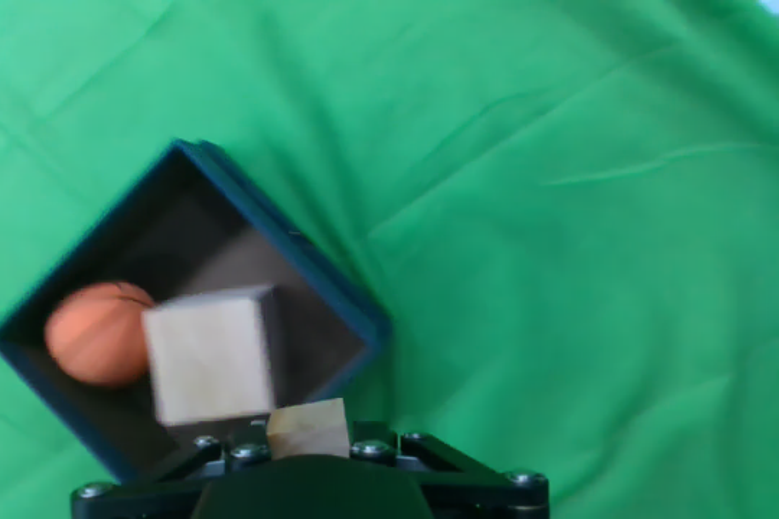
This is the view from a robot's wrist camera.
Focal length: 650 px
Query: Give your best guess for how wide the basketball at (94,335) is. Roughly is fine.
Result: 6cm.
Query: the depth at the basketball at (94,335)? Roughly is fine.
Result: 34cm.
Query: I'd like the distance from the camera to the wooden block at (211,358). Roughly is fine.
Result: 33cm.
